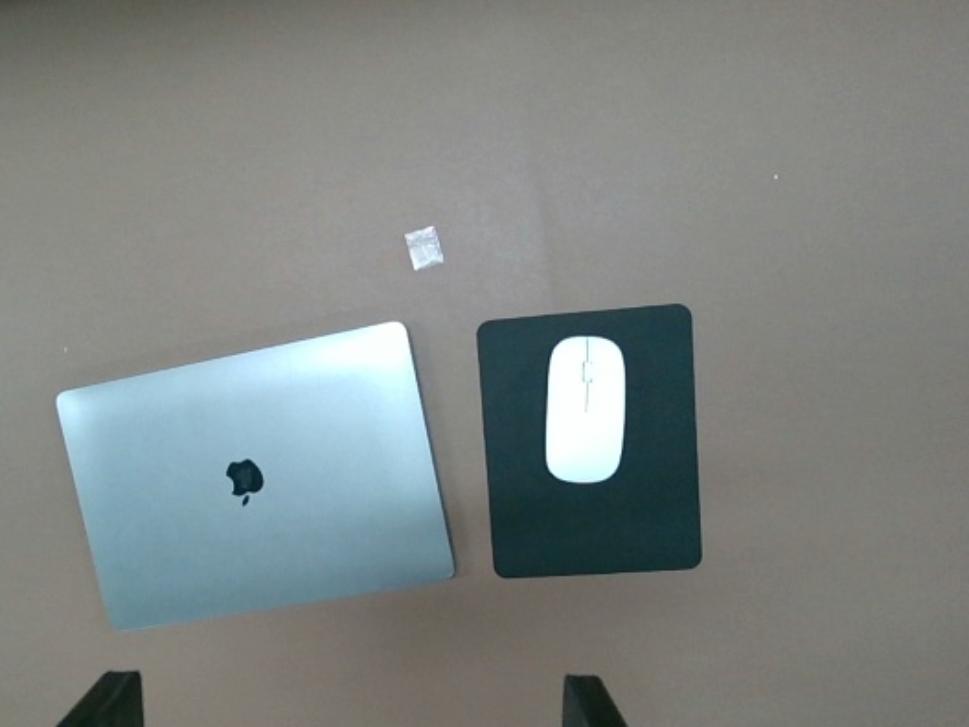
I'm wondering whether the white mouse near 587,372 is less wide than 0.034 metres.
nope
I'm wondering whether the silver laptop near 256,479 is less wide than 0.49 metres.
yep
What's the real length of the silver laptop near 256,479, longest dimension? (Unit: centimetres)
30.0 centimetres
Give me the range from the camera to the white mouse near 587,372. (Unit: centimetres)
55.2 centimetres
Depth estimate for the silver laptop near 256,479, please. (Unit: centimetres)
57.9 centimetres
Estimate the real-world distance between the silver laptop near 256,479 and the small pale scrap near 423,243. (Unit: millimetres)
231 millimetres
